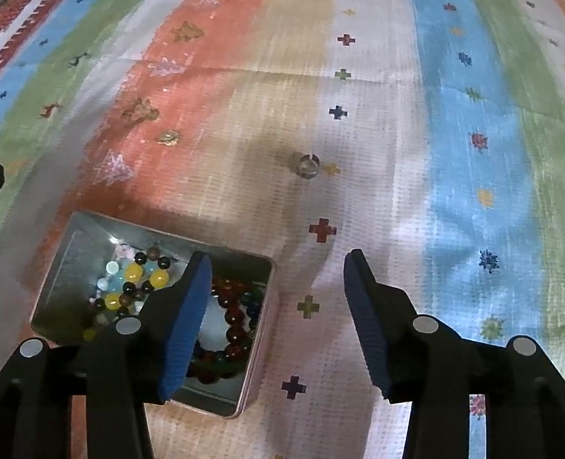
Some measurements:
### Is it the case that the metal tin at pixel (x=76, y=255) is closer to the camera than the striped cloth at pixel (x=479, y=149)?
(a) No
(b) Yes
b

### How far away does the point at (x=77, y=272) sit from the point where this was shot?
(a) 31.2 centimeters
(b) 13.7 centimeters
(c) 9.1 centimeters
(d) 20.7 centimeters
d

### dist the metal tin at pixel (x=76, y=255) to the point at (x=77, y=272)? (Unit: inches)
0.5 inches

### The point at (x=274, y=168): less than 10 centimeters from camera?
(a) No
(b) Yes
a

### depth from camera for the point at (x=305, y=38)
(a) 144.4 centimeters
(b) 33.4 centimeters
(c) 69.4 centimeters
b

